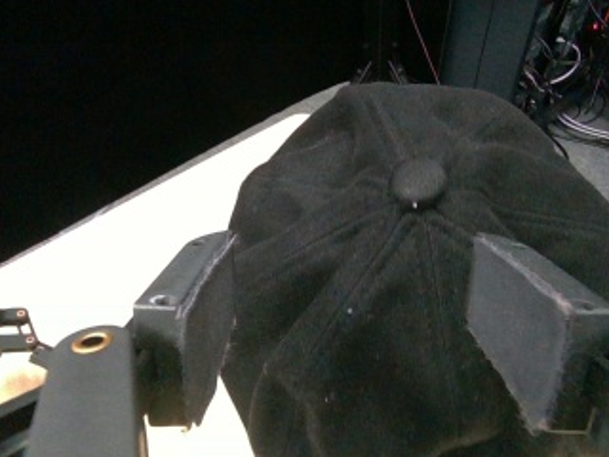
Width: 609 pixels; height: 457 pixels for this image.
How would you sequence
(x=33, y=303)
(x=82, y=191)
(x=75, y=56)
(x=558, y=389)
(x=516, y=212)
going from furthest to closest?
1. (x=82, y=191)
2. (x=75, y=56)
3. (x=33, y=303)
4. (x=516, y=212)
5. (x=558, y=389)

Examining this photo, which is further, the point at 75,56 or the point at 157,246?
the point at 75,56

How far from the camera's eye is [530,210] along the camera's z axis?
0.17 meters

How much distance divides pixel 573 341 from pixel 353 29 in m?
1.63

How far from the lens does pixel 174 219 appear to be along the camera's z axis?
516 mm

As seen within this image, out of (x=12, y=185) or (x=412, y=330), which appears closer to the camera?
(x=412, y=330)

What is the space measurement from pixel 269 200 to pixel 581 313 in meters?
0.16

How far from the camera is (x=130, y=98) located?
1161 mm

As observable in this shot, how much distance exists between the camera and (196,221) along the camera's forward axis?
510mm

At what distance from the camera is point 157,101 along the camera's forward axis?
1218 millimetres

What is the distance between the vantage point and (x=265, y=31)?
50.59 inches

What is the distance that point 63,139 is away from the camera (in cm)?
112.7

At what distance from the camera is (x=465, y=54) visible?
1.31 m

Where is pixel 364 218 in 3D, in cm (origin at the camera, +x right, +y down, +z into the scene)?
(2.3, -0.4, 16.0)

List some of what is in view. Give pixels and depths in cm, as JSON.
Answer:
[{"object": "top button", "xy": [419, 179], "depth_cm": 15.1}]

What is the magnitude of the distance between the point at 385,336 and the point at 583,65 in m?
1.69

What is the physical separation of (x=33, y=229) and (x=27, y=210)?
75mm

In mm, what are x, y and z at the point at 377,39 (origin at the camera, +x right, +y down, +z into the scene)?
(258, -666, 1444)
